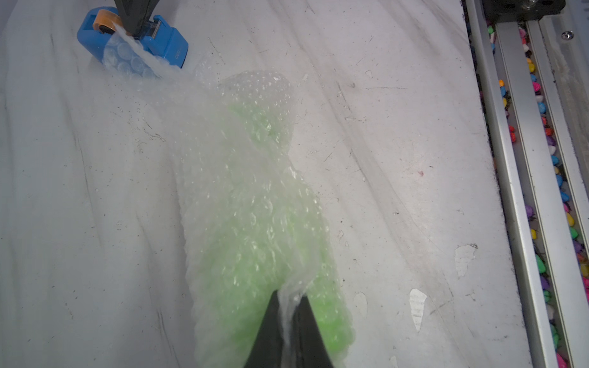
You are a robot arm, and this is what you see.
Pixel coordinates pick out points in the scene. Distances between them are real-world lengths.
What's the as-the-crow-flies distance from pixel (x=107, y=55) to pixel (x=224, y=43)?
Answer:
14.7 centimeters
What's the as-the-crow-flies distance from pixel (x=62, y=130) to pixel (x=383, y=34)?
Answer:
43.4 centimeters
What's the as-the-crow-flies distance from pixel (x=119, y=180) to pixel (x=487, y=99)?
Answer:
42.2 centimeters
